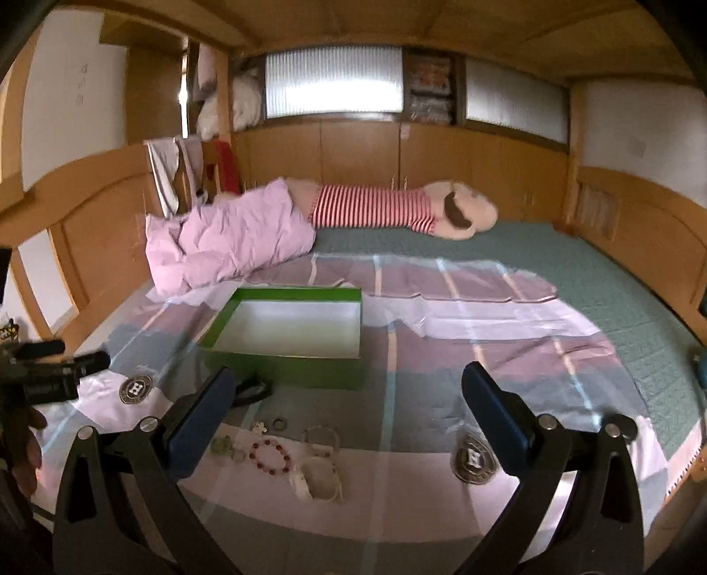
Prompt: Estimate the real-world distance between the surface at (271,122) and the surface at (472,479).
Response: 155.1 cm

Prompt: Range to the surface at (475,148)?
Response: 114.4 cm

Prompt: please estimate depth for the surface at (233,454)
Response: 30.7 cm

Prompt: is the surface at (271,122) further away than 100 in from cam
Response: no

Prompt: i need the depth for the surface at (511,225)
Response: 120.5 cm

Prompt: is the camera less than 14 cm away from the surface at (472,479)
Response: no

